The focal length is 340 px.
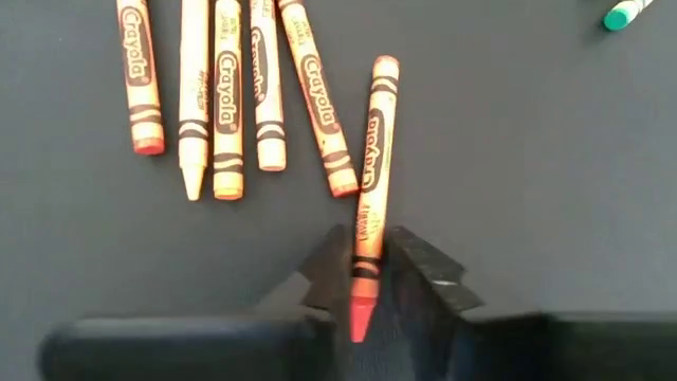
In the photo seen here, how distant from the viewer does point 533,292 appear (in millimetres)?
113

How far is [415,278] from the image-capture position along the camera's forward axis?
0.077 meters

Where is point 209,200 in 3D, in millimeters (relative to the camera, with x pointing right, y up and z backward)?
(-40, -3, -107)

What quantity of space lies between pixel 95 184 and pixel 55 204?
12 millimetres

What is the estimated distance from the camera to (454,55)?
0.128m

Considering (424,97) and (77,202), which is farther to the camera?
(424,97)

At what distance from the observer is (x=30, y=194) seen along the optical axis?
102mm

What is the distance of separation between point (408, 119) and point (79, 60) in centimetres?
11.1

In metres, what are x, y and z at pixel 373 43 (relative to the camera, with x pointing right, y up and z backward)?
(0.013, 0.053, -0.125)

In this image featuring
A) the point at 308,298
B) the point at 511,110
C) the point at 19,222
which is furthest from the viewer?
the point at 511,110

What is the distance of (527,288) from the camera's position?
113mm

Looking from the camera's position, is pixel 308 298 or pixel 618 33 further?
pixel 618 33

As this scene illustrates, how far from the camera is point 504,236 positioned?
0.381ft

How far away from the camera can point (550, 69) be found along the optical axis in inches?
5.19

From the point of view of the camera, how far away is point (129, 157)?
0.107 m

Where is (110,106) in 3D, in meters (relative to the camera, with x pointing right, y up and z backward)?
(-0.073, 0.027, -0.109)

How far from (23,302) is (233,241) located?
5.9 cm

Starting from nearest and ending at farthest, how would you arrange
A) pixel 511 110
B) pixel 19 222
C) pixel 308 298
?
pixel 308 298 < pixel 19 222 < pixel 511 110

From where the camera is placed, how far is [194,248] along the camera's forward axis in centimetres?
10.4

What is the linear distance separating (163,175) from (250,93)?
0.126 ft

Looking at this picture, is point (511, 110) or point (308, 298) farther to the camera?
point (511, 110)

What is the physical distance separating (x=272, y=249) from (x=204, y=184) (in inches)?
1.16

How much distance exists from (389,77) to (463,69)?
1.25 inches
